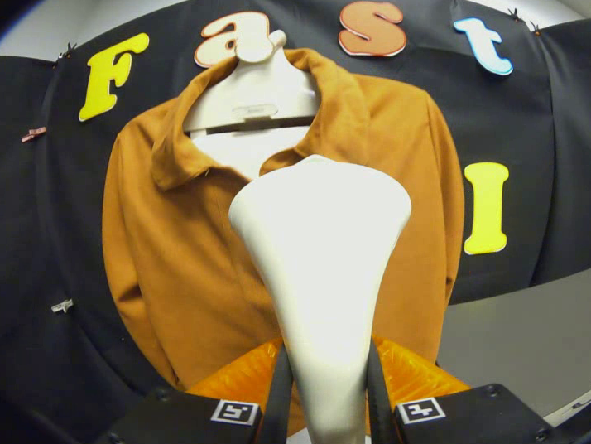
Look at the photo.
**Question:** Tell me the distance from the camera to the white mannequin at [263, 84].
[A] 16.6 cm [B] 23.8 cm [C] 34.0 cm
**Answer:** B

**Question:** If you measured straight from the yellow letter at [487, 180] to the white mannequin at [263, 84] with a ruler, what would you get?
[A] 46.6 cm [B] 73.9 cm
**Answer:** B

